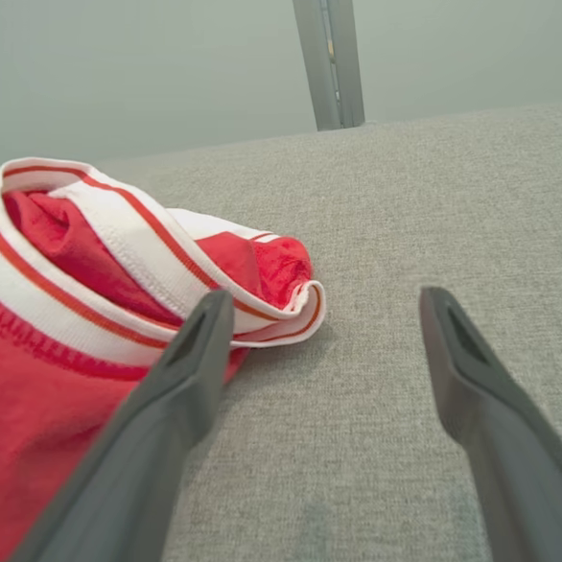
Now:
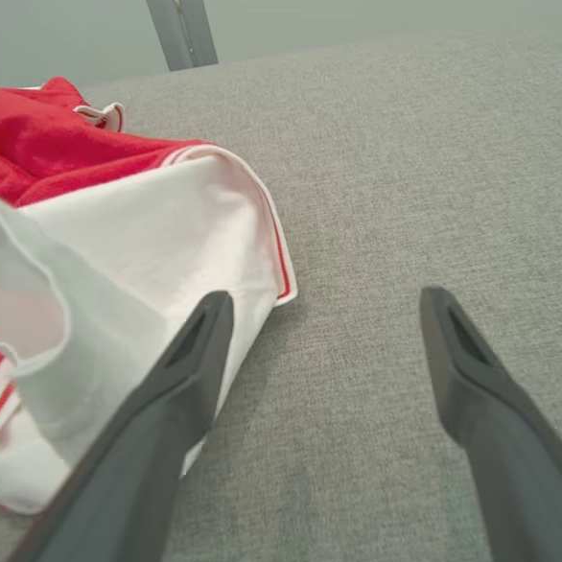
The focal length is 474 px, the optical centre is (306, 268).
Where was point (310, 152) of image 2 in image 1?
[523, 249]
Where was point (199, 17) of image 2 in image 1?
[350, 69]
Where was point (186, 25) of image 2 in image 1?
[336, 77]
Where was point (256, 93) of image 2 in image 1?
[440, 166]
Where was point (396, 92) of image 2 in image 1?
out of view
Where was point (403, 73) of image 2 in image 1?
out of view
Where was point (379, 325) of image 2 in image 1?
out of view
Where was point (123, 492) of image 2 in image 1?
on the gripper
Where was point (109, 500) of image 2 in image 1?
on the gripper
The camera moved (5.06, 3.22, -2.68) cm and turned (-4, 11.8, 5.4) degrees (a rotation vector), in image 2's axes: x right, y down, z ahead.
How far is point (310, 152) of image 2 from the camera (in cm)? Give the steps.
Match in image 1: (523, 249)
Lens distortion: small
Without the rotation = (523, 249) rotated by (4, -11.8, -5.4) degrees = (411, 203)
Parallax in x = 411 - 310 = 101 px
Pixels from centre = 411 - 306 = 105 px
Depth = (focal length × move right - pixels from centre × move ahead) / parallax = (474 × 5.06 - 105 × (-2.68)) / 101 = (2398.44 - (-281.4)) / 101 = 2679.84 / 101 = 26.5 cm
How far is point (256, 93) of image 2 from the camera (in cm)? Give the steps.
Match in image 1: (440, 166)
Lens distortion: small
Without the rotation = (440, 166) rotated by (4, -11.8, -5.4) degrees = (329, 127)
Parallax in x = 329 - 256 = 73 px
Pixels from centre = 329 - 306 = 23 px
Depth = (focal length × move right - pixels from centre × move ahead) / parallax = (474 × 5.06 - 23 × (-2.68)) / 73 = (2398.44 - (-61.64)) / 73 = 2460.08 / 73 = 33.7 cm
